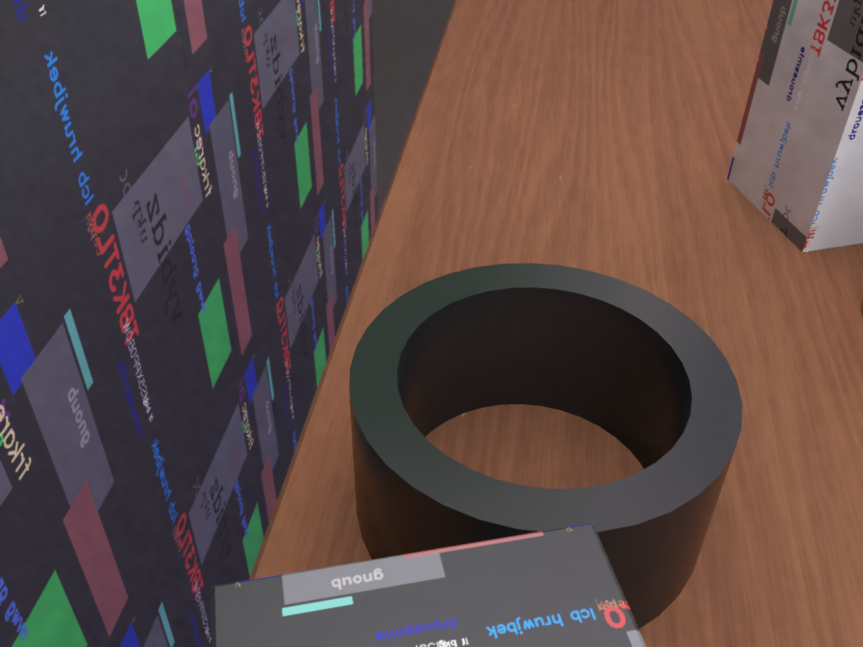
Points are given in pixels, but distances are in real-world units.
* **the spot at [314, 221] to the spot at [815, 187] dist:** 84.6 cm
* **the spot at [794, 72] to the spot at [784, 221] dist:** 6.0 cm
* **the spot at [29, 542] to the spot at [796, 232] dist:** 45.4 cm
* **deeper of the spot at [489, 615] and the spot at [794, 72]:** the spot at [794, 72]
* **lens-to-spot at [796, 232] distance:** 35.9 cm
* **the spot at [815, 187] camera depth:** 34.4 cm
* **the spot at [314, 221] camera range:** 113.1 cm
